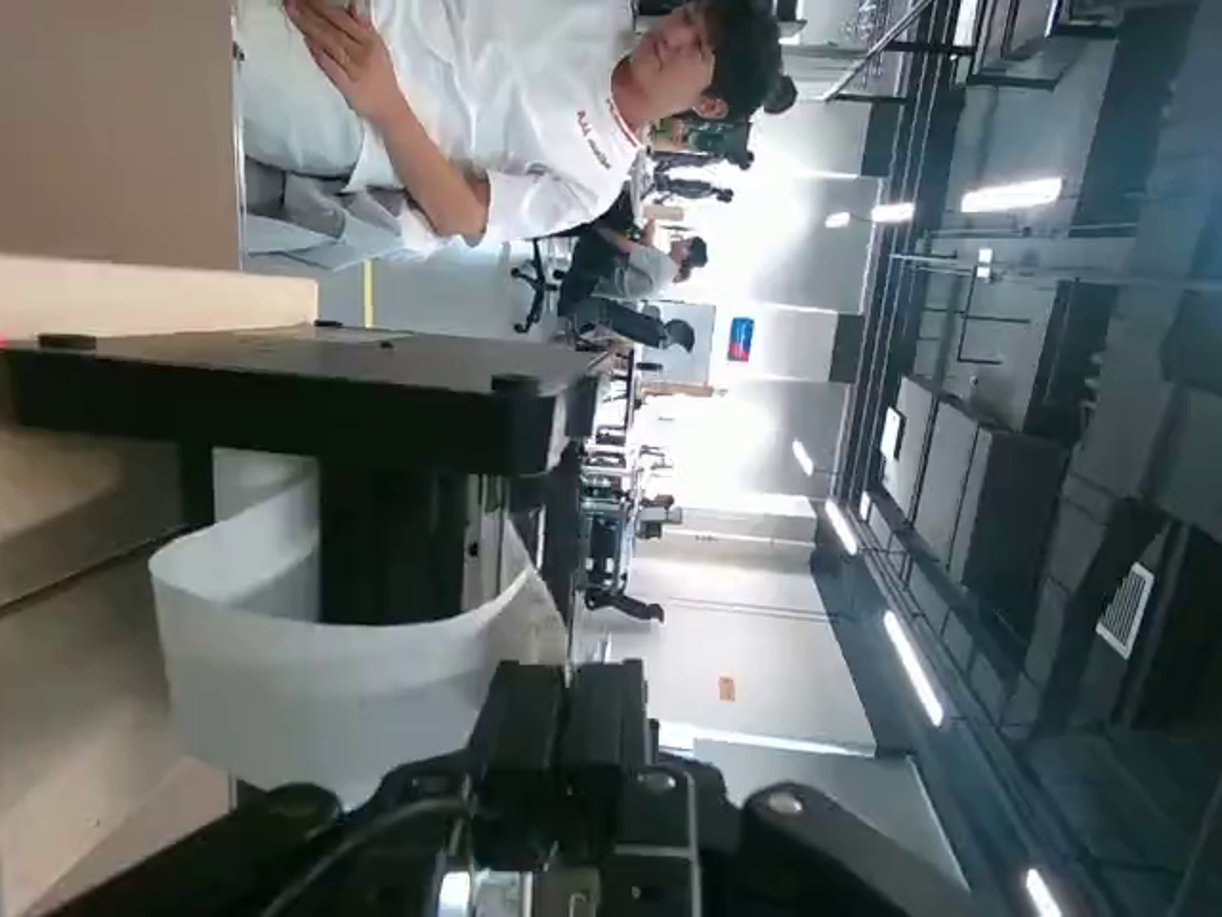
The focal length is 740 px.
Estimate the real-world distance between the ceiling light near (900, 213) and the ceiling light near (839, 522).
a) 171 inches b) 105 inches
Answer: b
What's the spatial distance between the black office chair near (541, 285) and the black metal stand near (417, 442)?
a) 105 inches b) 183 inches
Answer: b
